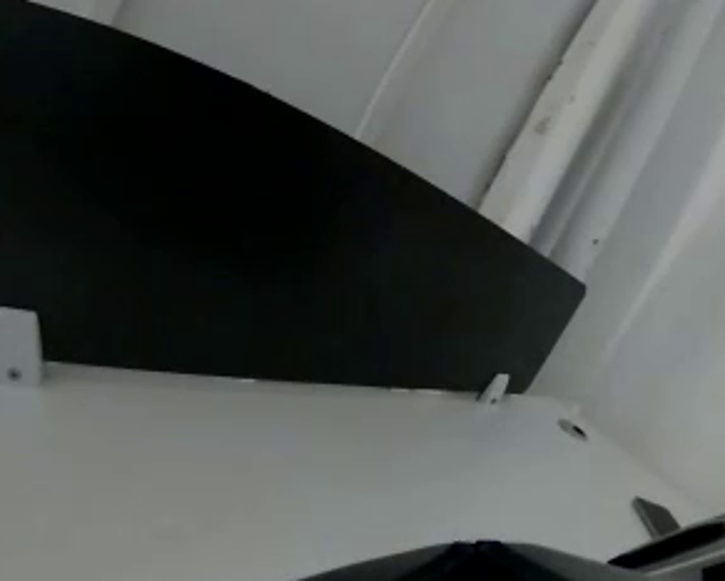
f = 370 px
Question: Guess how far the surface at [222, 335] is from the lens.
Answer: 336 mm.

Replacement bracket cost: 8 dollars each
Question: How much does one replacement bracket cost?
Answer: One replacement bracket costs 8 dollars.

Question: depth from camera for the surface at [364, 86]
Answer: 430 mm.

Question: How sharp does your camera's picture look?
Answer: The picture looks somewhat soft and blurry, without much fine detail.

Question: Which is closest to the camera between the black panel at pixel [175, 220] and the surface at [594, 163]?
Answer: The black panel at pixel [175, 220].

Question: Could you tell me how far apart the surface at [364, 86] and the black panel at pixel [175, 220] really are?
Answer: 268 mm.

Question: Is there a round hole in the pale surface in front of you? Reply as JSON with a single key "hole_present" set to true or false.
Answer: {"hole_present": true}

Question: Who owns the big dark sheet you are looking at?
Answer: I can't tell who owns it from a photo.

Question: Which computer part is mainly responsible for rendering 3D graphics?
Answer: The graphics card (GPU)

